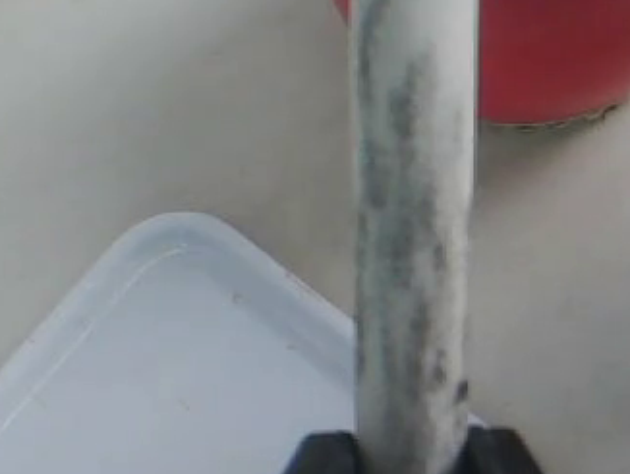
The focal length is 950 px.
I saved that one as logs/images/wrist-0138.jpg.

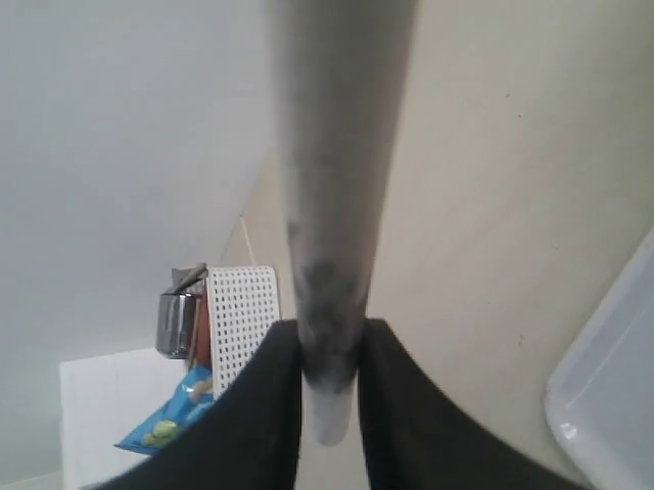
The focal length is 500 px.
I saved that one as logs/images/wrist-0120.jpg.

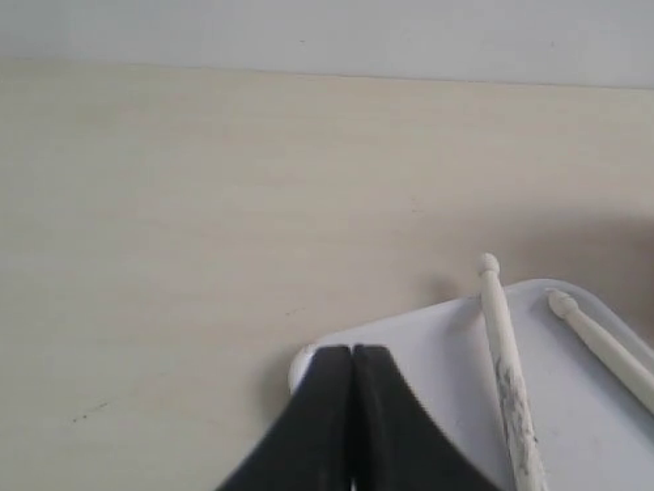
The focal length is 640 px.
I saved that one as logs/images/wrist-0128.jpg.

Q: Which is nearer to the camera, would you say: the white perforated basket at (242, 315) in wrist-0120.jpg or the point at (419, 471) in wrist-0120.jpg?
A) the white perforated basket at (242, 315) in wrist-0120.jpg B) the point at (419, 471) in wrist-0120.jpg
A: B
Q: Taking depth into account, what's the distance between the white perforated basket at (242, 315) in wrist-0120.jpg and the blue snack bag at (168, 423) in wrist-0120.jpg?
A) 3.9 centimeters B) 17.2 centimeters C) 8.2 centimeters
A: B
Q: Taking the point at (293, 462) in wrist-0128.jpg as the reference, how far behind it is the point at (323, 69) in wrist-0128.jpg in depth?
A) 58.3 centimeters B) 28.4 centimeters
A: A
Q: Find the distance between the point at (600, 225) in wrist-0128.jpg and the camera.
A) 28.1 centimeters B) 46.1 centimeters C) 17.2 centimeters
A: B
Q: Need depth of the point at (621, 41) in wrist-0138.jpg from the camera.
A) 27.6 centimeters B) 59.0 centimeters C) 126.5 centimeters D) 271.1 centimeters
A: A
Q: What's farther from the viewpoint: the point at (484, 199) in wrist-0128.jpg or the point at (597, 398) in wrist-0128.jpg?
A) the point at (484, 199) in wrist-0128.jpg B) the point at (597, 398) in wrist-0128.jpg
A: A
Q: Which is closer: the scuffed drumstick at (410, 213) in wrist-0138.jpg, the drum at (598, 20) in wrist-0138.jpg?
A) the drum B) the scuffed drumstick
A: B
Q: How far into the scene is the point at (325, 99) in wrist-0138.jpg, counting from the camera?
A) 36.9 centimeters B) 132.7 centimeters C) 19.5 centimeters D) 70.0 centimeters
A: A
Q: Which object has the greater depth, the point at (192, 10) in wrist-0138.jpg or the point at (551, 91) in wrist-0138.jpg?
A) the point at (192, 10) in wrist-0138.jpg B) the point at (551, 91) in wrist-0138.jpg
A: A
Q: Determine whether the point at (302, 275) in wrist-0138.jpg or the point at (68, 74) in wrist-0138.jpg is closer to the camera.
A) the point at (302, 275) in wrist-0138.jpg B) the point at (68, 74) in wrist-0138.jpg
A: A
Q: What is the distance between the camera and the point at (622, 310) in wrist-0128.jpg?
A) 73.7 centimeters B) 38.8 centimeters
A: B
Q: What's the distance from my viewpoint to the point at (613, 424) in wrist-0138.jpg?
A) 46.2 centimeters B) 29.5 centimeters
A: B
